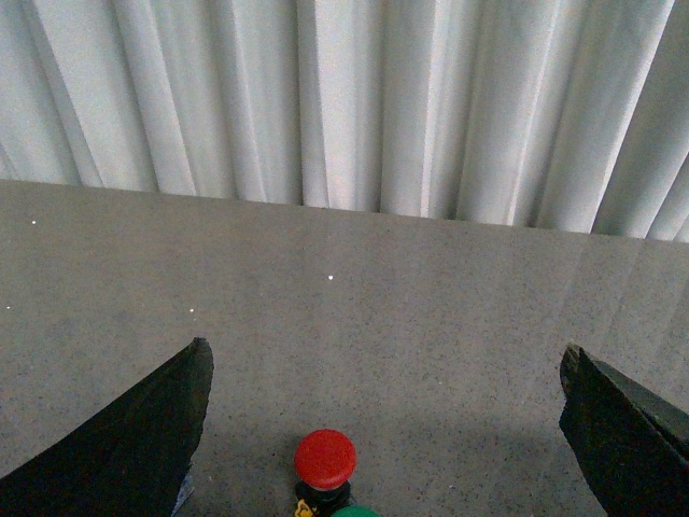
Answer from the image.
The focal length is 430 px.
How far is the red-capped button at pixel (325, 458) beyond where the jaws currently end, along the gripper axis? 9.0 cm
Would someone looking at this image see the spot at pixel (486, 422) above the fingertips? no
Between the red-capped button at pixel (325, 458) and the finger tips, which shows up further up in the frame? the finger tips
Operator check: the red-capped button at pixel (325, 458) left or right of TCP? left
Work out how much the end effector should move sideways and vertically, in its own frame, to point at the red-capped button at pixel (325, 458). left: 2.0 cm and down: 16.3 cm
